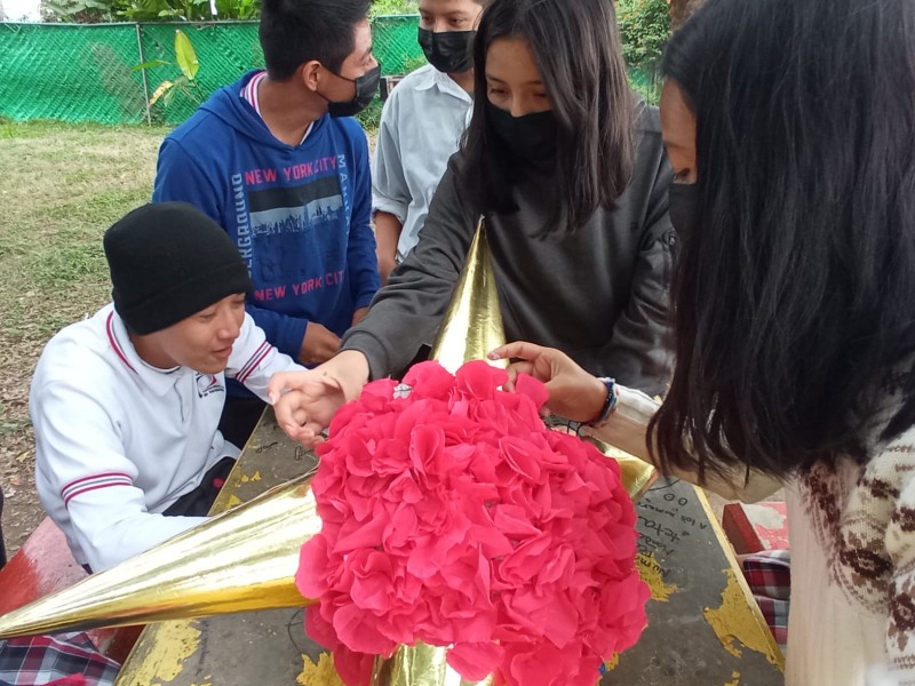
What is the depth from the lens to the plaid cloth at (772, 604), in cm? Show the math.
Edge pixels: (784, 549), (784, 649)
Real size across the line of sight ~ 20.3 cm
Apparent size = 649 - 549 = 100 px
Focal length ~ 670 px
Distance from the camera = focal length * real size / apparent size = 670 * 20.3 / 100 = 136.0 cm
